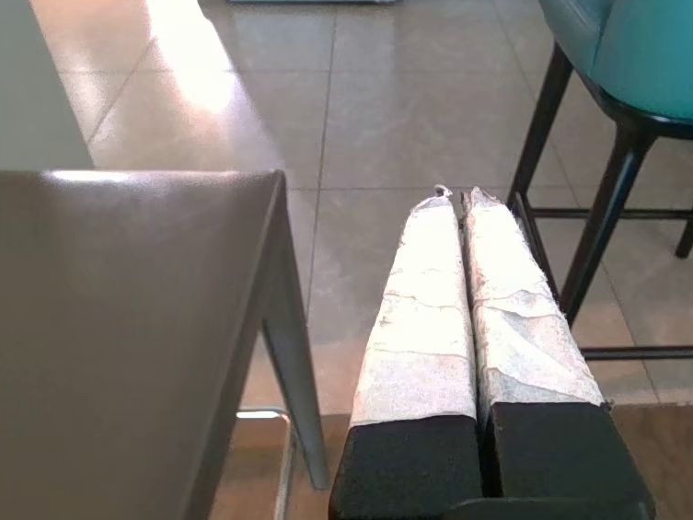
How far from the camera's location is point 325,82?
1772 mm

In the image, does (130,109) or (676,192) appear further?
(130,109)

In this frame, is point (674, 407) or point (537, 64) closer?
point (674, 407)

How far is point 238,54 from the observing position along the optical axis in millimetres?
1908

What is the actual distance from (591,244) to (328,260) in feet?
1.96

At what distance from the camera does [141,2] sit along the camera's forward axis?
88.03 inches

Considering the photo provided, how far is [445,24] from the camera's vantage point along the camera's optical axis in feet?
6.74

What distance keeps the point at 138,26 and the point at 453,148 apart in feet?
4.06

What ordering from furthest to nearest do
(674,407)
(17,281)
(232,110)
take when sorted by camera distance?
(232,110), (674,407), (17,281)

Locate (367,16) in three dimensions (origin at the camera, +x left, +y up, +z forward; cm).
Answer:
(-7.9, 86.7, 210.3)

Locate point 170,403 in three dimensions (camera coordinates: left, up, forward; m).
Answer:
(0.096, -0.079, 0.342)

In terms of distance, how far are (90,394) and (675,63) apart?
560 millimetres

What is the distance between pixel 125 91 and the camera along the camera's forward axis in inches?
69.10

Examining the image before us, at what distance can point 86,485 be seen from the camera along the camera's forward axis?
308 millimetres

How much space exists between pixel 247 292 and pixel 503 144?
1252mm

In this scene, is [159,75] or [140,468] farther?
[159,75]

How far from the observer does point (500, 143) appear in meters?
1.52

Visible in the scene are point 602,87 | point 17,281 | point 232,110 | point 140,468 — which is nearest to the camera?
point 140,468

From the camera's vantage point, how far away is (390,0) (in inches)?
85.66

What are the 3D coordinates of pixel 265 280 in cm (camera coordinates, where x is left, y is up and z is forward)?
(5.7, -1.4, 44.2)

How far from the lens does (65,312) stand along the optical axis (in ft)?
1.29

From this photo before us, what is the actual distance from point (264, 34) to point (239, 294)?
1.80m

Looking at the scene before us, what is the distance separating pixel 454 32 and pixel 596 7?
1431 mm
